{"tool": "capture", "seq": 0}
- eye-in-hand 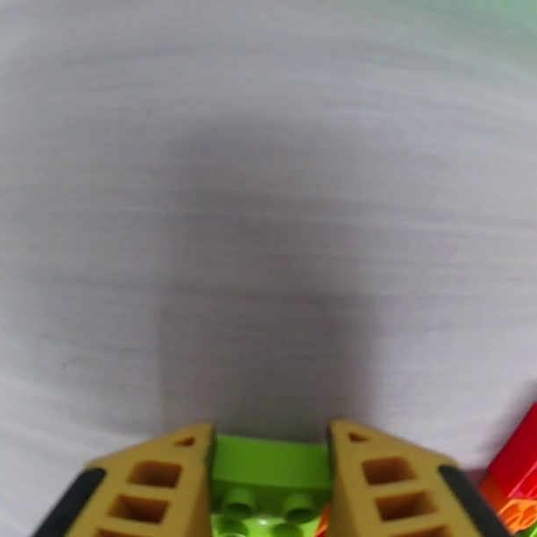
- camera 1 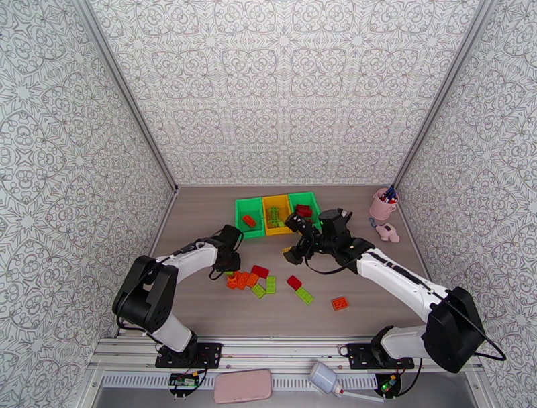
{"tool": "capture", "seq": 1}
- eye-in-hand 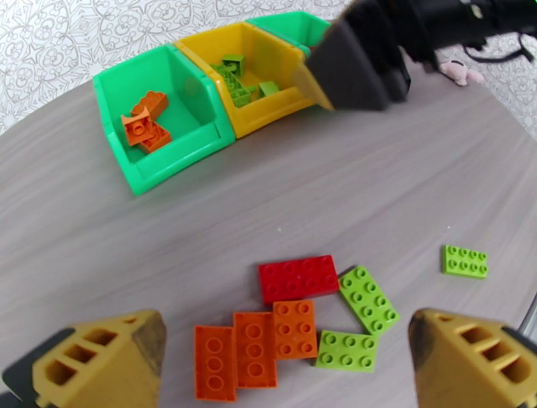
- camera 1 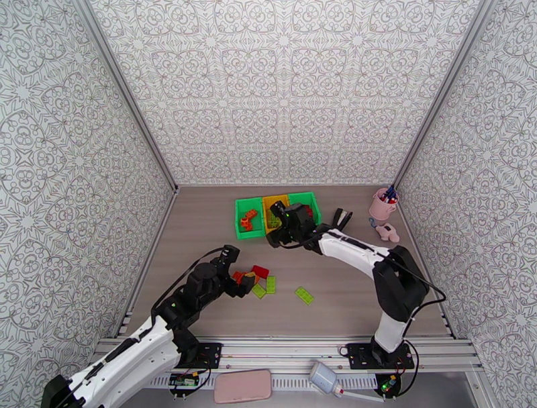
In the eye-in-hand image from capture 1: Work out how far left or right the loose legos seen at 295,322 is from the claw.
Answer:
Right: 1.0 centimetres.
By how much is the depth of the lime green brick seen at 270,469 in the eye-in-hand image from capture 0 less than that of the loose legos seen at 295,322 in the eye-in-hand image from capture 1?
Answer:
12.6 centimetres.
